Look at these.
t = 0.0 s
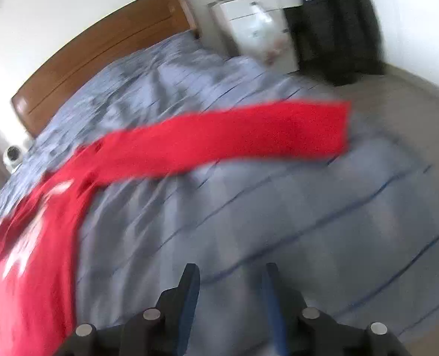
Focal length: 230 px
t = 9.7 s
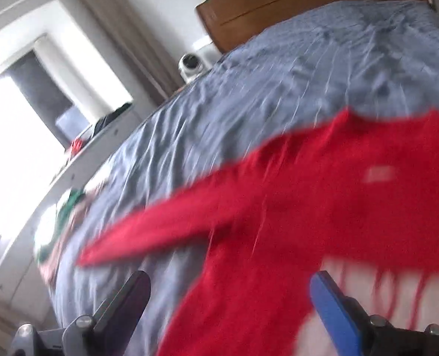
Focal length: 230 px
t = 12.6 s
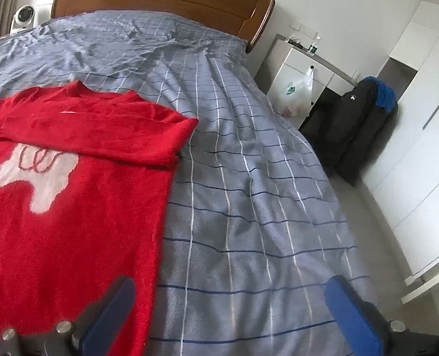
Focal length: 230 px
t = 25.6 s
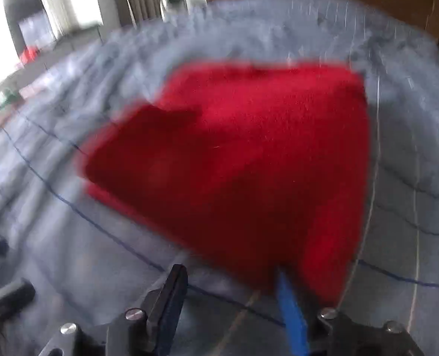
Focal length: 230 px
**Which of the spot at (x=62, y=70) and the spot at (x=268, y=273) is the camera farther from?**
the spot at (x=62, y=70)

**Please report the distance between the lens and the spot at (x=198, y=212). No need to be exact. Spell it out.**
one hundred twenty-three millimetres

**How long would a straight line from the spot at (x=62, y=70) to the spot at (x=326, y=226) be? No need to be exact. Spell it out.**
eight hundred sixty-three millimetres

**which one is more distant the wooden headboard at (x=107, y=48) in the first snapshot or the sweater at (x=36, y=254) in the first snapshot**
the wooden headboard

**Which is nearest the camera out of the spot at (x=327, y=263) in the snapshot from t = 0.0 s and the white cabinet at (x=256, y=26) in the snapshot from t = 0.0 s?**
the spot at (x=327, y=263) in the snapshot from t = 0.0 s

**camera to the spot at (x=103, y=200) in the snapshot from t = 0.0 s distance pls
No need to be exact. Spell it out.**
two hundred sixty-five millimetres

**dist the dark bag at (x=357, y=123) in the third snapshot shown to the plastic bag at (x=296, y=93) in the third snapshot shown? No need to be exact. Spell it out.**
five hundred forty-five millimetres

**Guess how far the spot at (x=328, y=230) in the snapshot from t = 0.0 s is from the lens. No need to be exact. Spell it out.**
one hundred twenty millimetres

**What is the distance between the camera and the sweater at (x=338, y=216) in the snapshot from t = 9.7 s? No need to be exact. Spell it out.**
one hundred sixty-eight millimetres

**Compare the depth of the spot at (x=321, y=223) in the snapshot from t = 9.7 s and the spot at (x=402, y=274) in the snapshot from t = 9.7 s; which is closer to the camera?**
the spot at (x=402, y=274) in the snapshot from t = 9.7 s

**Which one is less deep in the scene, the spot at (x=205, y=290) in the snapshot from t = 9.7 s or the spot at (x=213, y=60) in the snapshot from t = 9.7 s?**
the spot at (x=205, y=290) in the snapshot from t = 9.7 s

